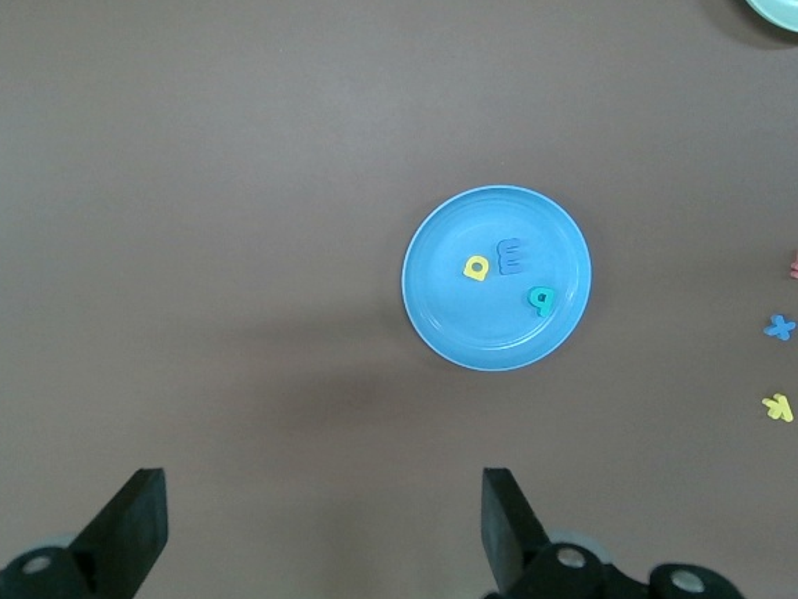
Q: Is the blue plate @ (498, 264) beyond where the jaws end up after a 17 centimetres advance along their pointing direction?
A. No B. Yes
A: B.
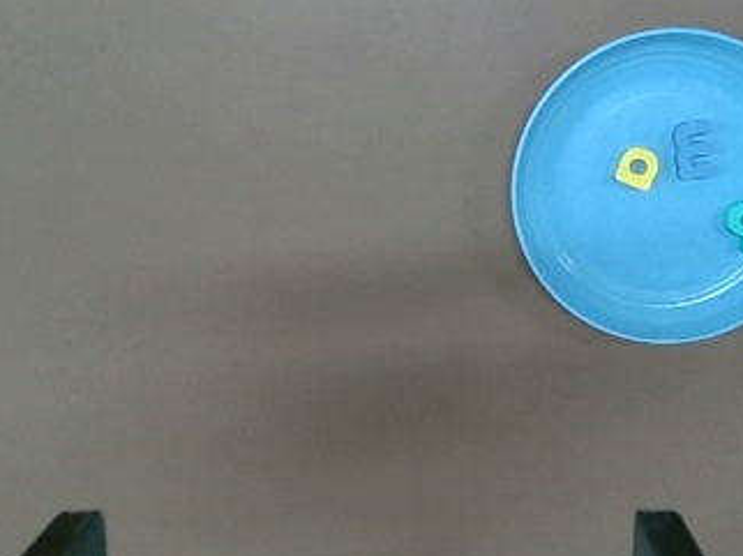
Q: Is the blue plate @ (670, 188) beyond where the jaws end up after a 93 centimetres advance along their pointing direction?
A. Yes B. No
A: B.
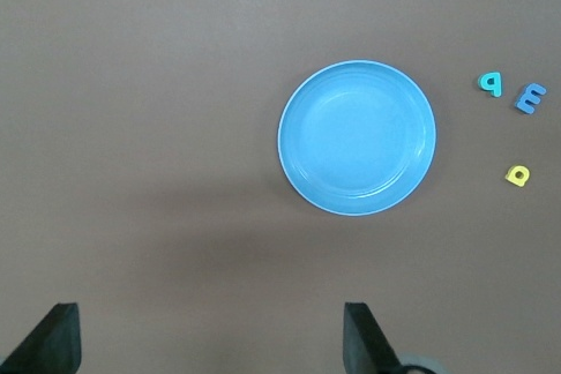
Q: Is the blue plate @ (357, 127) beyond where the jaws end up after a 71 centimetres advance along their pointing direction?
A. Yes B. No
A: B.
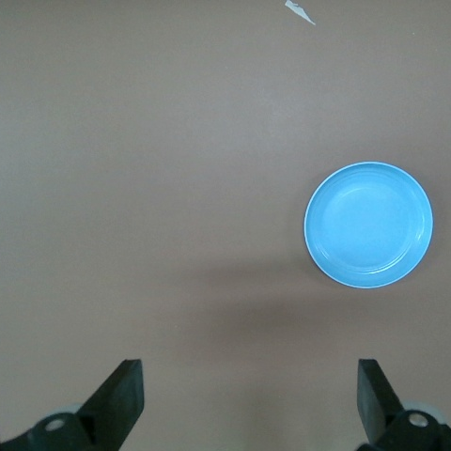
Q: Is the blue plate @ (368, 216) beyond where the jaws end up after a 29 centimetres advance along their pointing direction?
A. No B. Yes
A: B.
